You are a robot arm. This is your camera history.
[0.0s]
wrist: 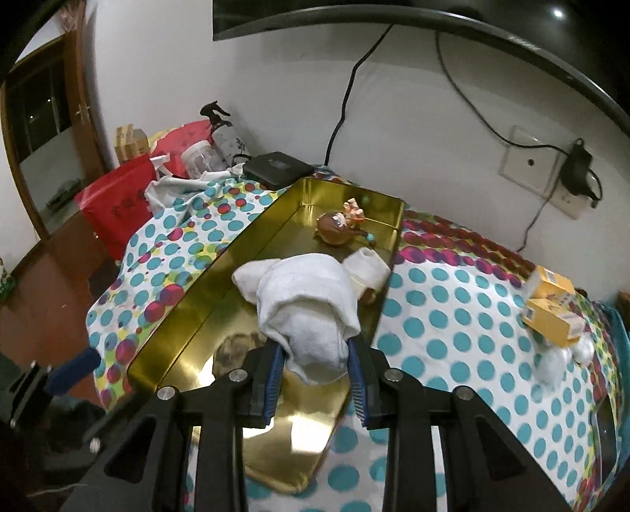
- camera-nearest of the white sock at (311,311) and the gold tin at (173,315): the white sock
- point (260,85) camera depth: 0.40 m
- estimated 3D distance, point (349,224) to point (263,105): 0.36 m
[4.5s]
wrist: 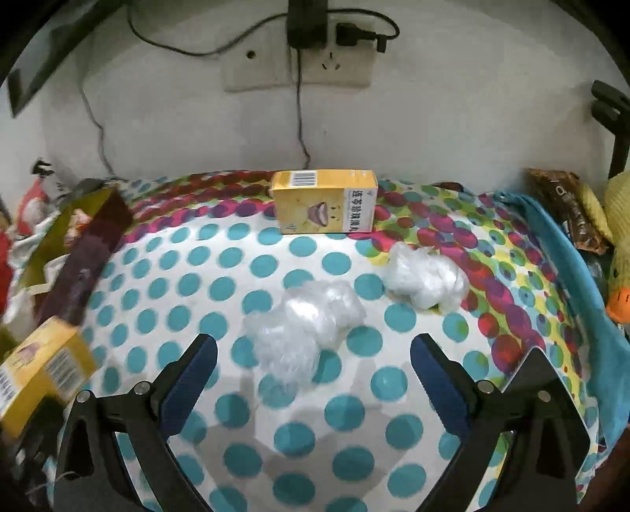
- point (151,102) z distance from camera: 0.23 m
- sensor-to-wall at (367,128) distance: 0.24 m
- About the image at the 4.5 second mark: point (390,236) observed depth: 0.22 m
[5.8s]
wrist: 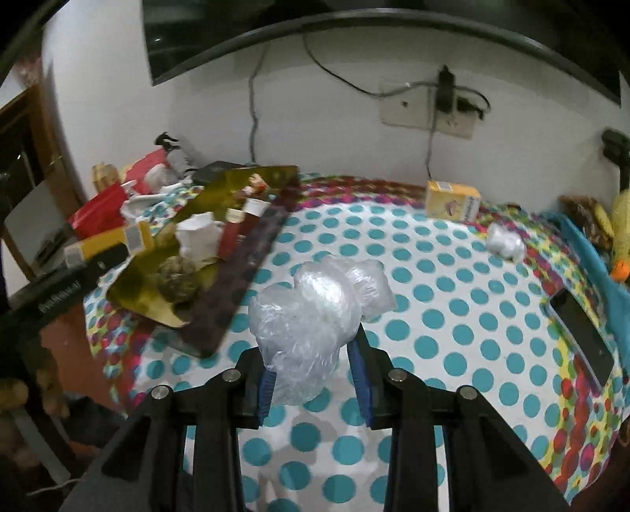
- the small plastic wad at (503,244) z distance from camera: 0.25 m
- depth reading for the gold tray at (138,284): 0.26 m
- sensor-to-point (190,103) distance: 0.48 m
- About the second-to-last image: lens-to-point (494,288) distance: 0.18 m
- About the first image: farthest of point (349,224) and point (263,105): point (263,105)
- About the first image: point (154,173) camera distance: 0.38 m
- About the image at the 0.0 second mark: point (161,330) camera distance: 0.17 m
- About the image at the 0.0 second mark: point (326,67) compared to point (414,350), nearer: point (414,350)
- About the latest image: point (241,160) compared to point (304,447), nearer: point (304,447)
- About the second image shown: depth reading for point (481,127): 0.20 m
